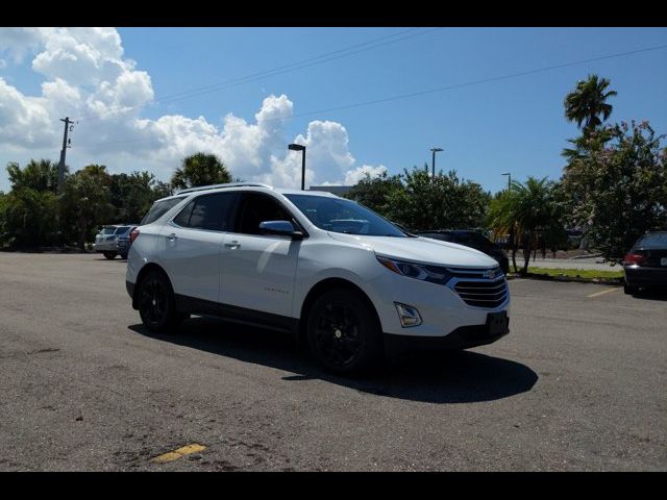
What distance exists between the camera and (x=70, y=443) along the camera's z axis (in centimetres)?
363

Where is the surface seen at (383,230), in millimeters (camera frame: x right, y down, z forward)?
(533, -208, 6242)

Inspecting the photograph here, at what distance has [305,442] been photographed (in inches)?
146

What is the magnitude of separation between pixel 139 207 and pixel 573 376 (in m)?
60.7

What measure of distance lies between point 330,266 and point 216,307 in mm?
1750

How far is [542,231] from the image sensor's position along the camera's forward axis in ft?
63.9

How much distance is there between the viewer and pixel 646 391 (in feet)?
16.6

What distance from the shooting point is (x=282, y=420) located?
13.5 feet

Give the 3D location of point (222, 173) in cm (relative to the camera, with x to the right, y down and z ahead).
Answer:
(-767, -529, 4003)

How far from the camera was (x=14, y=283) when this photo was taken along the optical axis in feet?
42.5

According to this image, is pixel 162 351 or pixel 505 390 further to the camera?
pixel 162 351

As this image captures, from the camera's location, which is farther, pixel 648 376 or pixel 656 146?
pixel 656 146

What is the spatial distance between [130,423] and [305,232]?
2464mm

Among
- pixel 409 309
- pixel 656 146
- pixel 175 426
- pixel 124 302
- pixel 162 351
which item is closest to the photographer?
pixel 175 426

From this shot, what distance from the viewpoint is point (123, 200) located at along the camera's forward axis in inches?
2736

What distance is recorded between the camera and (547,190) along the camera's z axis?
19.5 meters

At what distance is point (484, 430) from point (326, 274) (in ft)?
6.61

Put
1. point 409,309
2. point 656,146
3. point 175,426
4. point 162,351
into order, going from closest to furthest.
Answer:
1. point 175,426
2. point 409,309
3. point 162,351
4. point 656,146

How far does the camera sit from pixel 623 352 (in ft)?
22.0

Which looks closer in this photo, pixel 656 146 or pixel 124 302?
pixel 124 302

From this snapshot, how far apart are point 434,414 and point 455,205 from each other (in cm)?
1922

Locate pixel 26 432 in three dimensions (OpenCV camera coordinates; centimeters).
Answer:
(-201, 120, 379)

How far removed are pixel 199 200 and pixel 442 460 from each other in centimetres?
468
